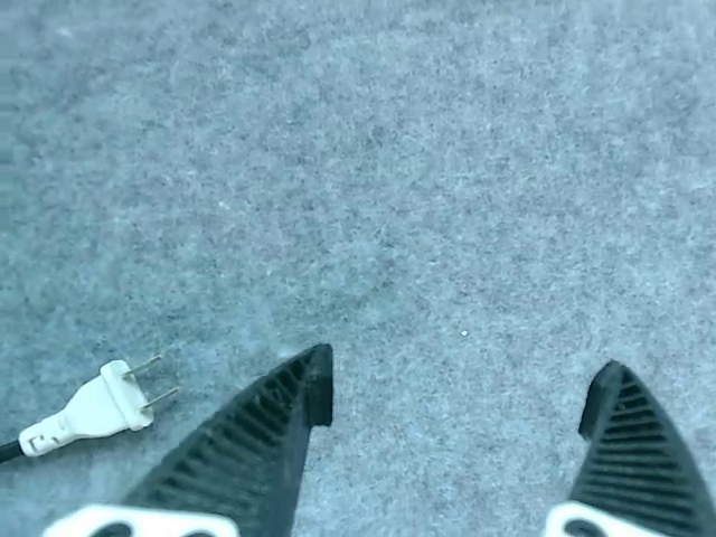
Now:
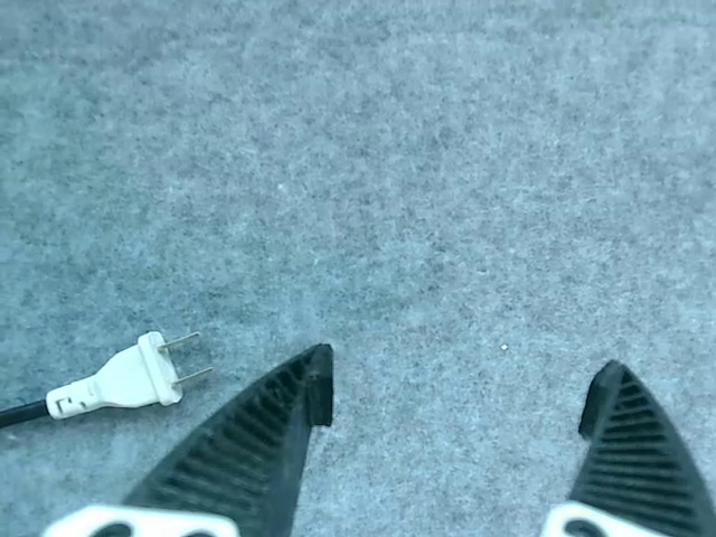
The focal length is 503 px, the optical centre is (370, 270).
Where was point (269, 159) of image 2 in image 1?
[208, 179]
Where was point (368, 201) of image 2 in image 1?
[312, 207]
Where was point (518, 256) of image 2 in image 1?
[466, 242]
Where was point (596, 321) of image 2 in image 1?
[552, 296]
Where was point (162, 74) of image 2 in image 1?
[94, 109]
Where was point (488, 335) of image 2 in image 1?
[447, 322]
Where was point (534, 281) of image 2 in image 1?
[485, 264]
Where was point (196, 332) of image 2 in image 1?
[158, 356]
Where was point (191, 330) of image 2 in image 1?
[154, 354]
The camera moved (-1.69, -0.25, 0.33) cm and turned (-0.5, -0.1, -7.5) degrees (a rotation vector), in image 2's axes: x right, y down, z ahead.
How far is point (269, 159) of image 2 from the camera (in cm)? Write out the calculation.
Same point in image 1: (208, 179)
Lens distortion: small
Corrected for the turn = (208, 179) rotated by (0.5, 0.1, 7.5) degrees = (222, 154)
Disparity in x = 222 - 269 = -47 px
Pixels from centre = 222 - 370 = -148 px
Depth = (focal length × move right - pixels from centre × move ahead) / disparity = (503 × (-1.69) - (-148) × 0.33) / (-47) = (-850.07 - (-48.84)) / (-47) = -801.23 / (-47) = 17.0 cm
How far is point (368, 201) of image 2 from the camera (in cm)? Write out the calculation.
Same point in image 1: (312, 207)
Lens distortion: small
Corrected for the turn = (312, 207) rotated by (0.5, 0.1, 7.5) degrees = (322, 196)
Disparity in x = 322 - 368 = -46 px
Pixels from centre = 322 - 370 = -48 px
Depth = (focal length × move right - pixels from centre × move ahead) / disparity = (503 × (-1.69) - (-48) × 0.33) / (-46) = (-850.07 - (-15.84)) / (-46) = -834.23 / (-46) = 18.1 cm
